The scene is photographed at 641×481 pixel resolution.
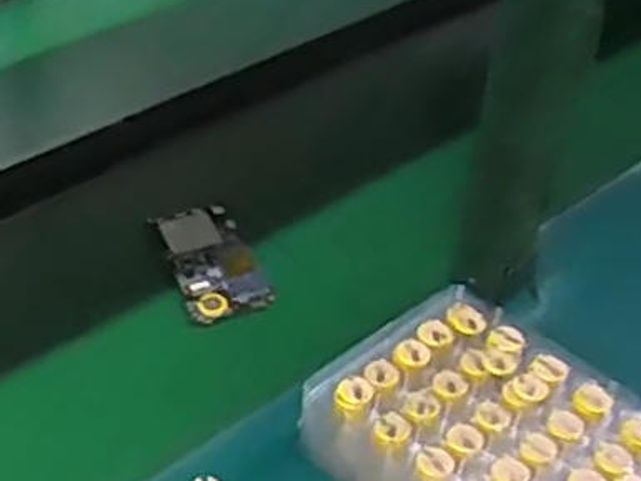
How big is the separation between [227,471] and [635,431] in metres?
0.24

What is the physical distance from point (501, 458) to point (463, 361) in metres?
0.07

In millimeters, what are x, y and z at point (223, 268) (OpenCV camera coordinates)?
(-74, 22, 753)

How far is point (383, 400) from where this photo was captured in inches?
22.37

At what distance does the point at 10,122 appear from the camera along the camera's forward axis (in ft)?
3.39

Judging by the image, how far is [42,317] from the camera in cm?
85.5

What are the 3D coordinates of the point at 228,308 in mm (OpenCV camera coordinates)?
(-68, 50, 720)

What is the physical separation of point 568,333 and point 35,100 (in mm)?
633

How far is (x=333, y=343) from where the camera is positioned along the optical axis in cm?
76.7

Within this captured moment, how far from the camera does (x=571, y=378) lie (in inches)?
23.14

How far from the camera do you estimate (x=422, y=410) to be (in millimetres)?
567

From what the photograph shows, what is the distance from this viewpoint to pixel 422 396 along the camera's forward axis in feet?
1.88

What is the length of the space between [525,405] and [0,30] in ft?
2.50

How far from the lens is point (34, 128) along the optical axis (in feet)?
3.48

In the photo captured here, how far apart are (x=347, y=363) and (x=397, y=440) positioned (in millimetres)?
74

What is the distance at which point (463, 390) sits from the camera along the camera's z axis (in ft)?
1.90

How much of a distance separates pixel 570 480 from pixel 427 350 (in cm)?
11.4

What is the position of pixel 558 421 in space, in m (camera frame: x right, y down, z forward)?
(0.136, 0.104, 0.567)
